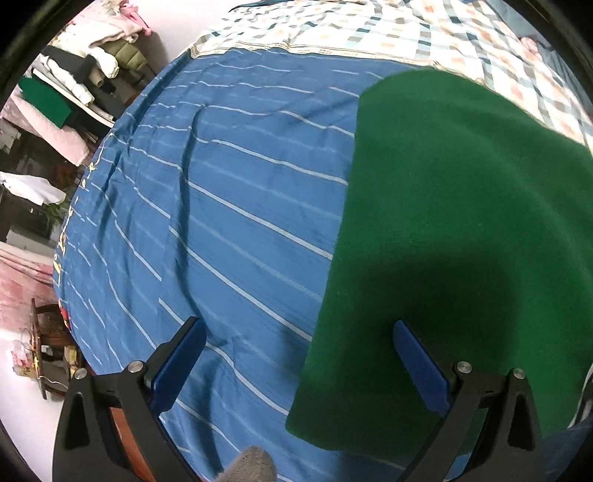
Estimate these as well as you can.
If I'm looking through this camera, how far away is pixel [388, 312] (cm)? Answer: 11.4
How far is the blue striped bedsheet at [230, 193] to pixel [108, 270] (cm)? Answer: 23.2
